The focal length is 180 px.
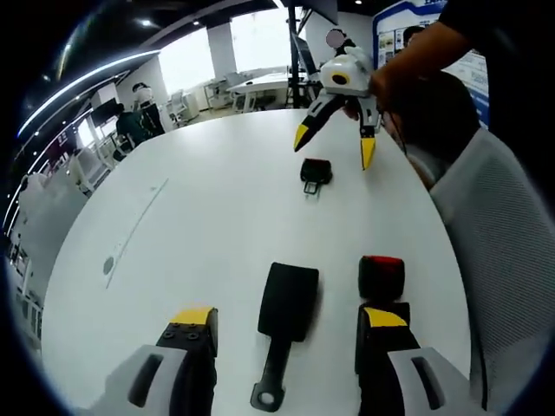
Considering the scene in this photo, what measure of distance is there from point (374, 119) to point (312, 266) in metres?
0.23

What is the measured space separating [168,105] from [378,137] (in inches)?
165.60

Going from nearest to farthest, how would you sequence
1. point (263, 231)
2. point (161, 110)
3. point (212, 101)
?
1. point (263, 231)
2. point (161, 110)
3. point (212, 101)

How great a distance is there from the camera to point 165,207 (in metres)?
0.30

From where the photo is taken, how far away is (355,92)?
0.707ft

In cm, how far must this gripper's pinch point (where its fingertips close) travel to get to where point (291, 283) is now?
4.7

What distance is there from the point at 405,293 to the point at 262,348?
167mm

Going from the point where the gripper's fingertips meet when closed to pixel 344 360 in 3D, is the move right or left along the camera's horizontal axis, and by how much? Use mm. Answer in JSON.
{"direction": "right", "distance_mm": 54}

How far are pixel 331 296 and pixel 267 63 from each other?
4.36m

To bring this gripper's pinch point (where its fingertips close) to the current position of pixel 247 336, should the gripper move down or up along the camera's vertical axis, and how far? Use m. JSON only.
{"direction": "down", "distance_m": 0.059}

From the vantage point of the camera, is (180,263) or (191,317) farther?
(180,263)

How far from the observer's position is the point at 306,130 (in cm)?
26.5

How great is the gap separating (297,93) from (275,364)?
1.08 m

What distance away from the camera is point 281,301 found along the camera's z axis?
15.4 cm

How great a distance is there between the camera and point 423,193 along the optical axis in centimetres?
26.6

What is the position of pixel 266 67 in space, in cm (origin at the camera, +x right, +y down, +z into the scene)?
(-40.3, -328.4, 289.2)

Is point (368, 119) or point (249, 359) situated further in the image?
point (368, 119)

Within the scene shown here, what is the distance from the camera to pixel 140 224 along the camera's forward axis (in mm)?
275

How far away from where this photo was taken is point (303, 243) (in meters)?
0.23

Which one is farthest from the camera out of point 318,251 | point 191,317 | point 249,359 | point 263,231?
point 263,231

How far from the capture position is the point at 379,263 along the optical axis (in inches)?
6.55

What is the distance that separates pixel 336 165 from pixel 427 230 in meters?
0.20

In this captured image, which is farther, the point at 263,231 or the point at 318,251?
the point at 263,231

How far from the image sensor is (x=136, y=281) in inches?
7.85

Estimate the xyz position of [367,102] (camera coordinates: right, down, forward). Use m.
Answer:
(0.128, -0.186, 0.224)

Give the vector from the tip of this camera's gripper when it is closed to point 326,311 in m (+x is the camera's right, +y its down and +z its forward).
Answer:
(0.038, 0.034, 0.054)

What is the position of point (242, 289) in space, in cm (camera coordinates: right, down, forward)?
(-4.8, 7.6, 19.2)
